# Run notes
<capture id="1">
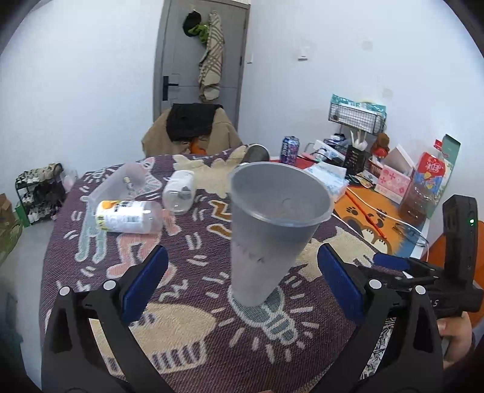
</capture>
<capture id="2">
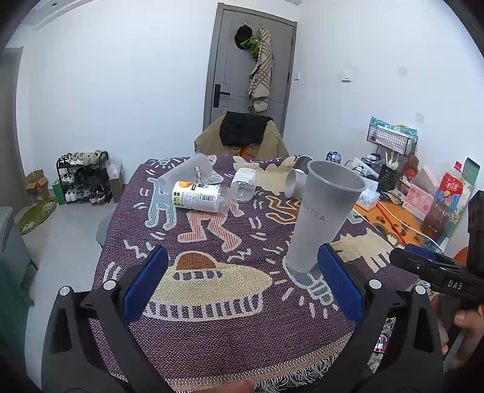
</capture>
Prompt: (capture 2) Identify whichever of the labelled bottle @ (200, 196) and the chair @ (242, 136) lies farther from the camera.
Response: The chair is the more distant one.

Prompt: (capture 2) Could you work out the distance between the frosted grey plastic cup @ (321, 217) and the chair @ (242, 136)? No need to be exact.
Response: Looks like 0.99 meters.

